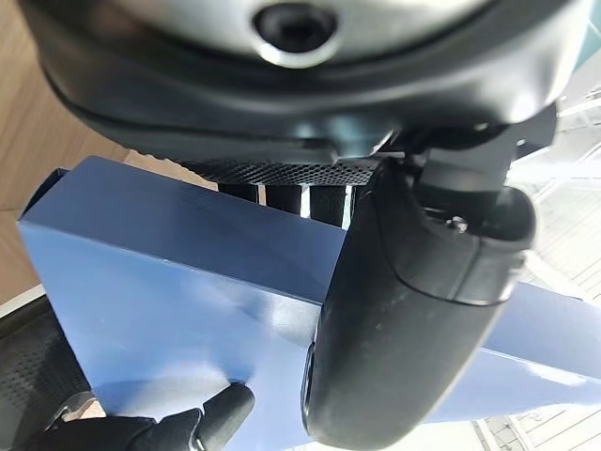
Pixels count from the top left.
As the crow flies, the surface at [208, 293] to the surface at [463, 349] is 8.1 centimeters.
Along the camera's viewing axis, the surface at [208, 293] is 10.2 centimeters out.
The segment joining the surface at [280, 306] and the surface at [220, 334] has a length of 3.9 centimeters.
